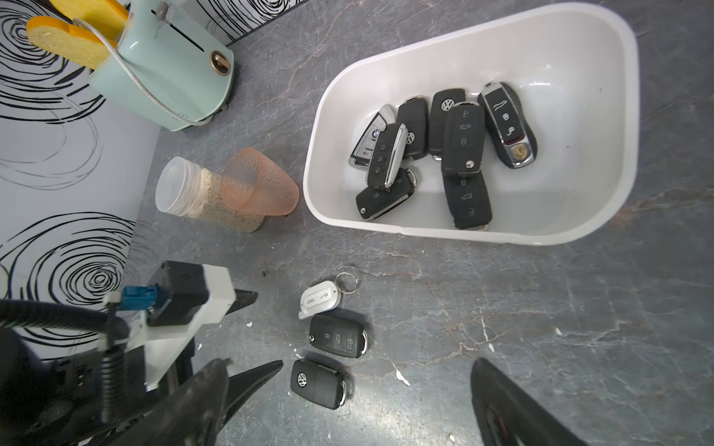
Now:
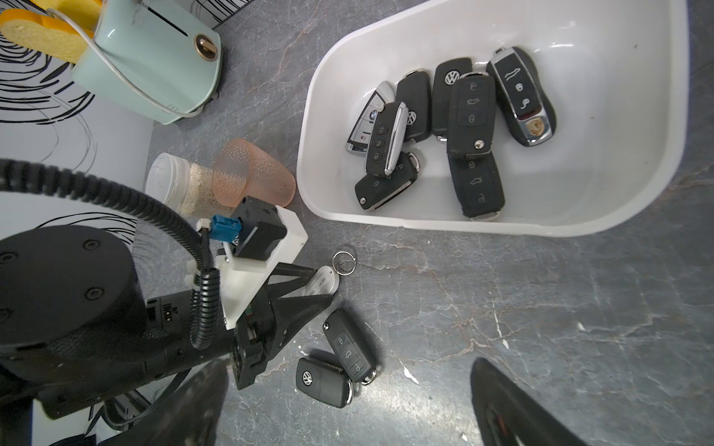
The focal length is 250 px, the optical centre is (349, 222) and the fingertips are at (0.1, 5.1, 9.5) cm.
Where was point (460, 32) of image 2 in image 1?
[456, 67]
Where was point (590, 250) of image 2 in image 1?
[566, 262]
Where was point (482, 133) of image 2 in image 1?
[473, 155]
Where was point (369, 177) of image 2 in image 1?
[370, 189]
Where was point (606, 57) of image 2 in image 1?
[578, 96]
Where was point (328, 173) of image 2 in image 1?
[332, 184]
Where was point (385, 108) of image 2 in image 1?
[386, 128]
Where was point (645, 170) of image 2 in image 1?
[607, 191]
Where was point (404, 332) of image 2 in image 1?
[397, 335]
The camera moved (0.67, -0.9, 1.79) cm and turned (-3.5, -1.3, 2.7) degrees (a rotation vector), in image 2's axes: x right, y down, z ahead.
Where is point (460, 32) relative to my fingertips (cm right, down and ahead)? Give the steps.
In image 1: (456, 67)
Lens distortion: small
Corrected for the turn = (456, 67) rotated by (3.5, 1.3, -2.7) degrees = (459, 38)
Disparity in y = 38 − 32 = 6 px, too small to triangulate
Depth by eye ≈ 20.7 cm
Right of the camera ≈ 9.2 cm
Down from the camera ≈ -14.7 cm
From the fingertips = (right, down, depth) − fingertips = (9.2, -14.7, 20.7) − (0.1, 5.1, 9.5) = (9.1, -19.8, 11.2) cm
Between the fingers? no
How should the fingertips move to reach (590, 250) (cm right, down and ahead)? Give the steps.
In image 1: (566, 262)
Lens distortion: small
Corrected for the turn = (566, 262) rotated by (3.5, 1.3, -2.7) degrees = (576, 237)
Disparity in x = 576 − 590 = -14 px
Pixels from centre = 576 − 349 = 227 px
Depth = (focal length × move right − pixels from centre × move ahead) / disparity = (250 × 0.67 − 227 × 1.79) / (-14) = (167.5 − 406.33) / (-14) = -238.83 / (-14) = 17.1 cm
Right of the camera = (x − centre x) × depth / focal length = (590 − 349) × 17.1 / 250 = 16.5 cm
Down from the camera = (y − centre y) × depth / focal length = (250 − 222) × 17.1 / 250 = 1.9 cm
From the fingertips = (right, down, depth) − fingertips = (16.5, 1.9, 17.1) − (0.1, 5.1, 9.5) = (16.4, -3.2, 7.6) cm
Between the fingers? no
